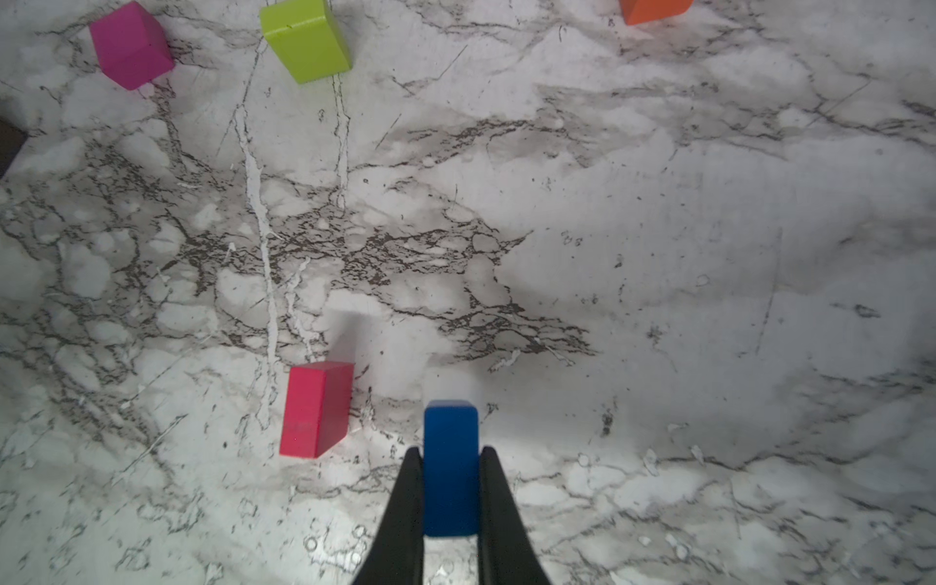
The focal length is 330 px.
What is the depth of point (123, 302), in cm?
16.8
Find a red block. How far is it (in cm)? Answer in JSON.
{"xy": [320, 382], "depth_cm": 12.2}
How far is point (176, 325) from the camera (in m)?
0.16
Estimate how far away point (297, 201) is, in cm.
16.7
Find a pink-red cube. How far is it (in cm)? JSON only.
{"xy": [128, 37], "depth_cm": 17.4}
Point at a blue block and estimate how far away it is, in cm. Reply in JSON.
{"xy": [450, 449], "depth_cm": 8.7}
